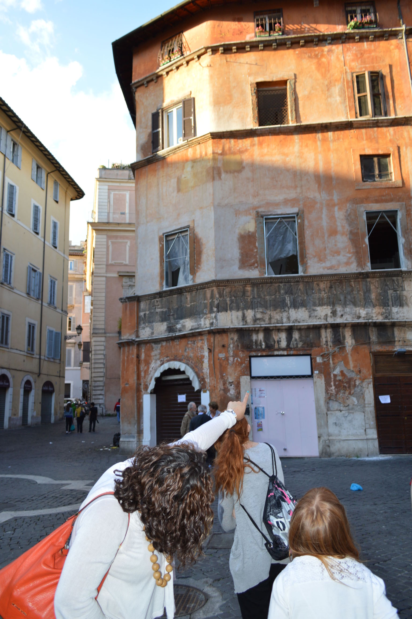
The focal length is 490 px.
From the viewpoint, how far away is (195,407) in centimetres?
1172

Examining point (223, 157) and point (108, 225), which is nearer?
point (223, 157)

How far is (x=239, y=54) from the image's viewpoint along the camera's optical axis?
1520 centimetres

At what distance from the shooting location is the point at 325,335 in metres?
13.2

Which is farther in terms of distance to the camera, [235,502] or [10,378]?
[10,378]

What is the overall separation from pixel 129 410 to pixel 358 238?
28.0ft

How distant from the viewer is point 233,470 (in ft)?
10.4

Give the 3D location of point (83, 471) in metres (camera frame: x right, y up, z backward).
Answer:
(-3.02, -4.02, -12.01)

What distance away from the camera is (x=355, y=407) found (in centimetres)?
1292

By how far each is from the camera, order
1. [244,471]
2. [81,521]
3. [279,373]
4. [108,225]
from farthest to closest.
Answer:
[108,225] > [279,373] > [244,471] > [81,521]

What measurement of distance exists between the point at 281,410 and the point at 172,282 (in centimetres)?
521

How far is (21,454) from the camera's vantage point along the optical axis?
52.7ft

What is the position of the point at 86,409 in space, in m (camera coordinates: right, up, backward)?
(-9.21, -7.74, -37.50)

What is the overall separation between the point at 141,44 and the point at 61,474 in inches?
572

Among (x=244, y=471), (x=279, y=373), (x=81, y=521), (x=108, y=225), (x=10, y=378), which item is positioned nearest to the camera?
(x=81, y=521)

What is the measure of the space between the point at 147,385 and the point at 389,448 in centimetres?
710

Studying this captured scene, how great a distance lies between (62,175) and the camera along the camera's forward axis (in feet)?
110

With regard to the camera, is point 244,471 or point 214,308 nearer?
point 244,471

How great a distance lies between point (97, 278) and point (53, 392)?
33.9 feet

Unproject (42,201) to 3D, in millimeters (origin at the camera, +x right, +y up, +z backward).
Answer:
(-10449, 6935, -31016)

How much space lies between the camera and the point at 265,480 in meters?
3.23

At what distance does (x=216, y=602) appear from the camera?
4.40 metres

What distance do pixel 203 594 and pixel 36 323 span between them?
1079 inches
